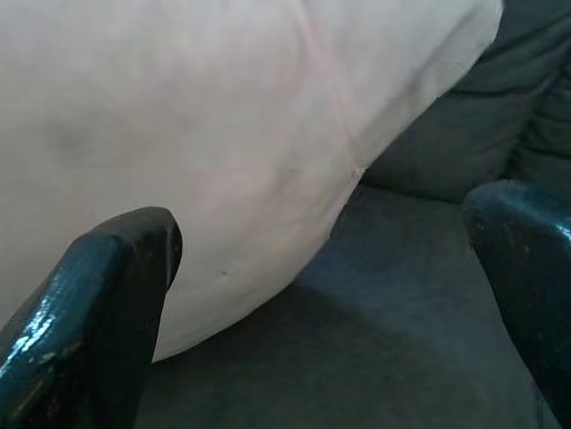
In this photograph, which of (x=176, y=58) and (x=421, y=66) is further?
(x=421, y=66)

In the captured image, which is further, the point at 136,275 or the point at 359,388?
the point at 359,388

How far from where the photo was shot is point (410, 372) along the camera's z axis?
1.323 feet

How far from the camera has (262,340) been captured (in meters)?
0.399

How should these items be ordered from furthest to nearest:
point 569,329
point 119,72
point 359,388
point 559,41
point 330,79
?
point 559,41
point 359,388
point 330,79
point 119,72
point 569,329

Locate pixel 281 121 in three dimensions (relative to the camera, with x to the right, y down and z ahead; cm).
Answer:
(-0.2, -3.8, 18.2)

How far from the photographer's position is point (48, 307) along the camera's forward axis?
0.194 feet

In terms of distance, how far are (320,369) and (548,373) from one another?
333 mm

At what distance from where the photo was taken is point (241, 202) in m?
0.189

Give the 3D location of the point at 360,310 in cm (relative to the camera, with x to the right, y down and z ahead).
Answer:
(7.2, 9.2, 43.6)

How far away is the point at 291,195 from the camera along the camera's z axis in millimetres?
207

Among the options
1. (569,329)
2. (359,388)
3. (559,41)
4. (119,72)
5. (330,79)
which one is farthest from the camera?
(559,41)

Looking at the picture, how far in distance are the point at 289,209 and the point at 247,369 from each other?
0.714 feet

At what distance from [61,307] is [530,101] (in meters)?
0.560

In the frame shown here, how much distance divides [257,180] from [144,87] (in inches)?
2.53

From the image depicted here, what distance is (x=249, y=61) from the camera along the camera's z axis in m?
0.162

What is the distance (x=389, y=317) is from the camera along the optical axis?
1.431ft

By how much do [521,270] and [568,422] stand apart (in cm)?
2.5

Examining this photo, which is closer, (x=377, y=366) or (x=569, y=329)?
(x=569, y=329)

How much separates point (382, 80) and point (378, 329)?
28.3 centimetres

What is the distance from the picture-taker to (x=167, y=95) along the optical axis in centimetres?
14.6

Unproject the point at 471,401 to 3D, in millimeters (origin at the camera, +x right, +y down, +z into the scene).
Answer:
(162, 163, 400)

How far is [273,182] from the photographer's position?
0.195 metres
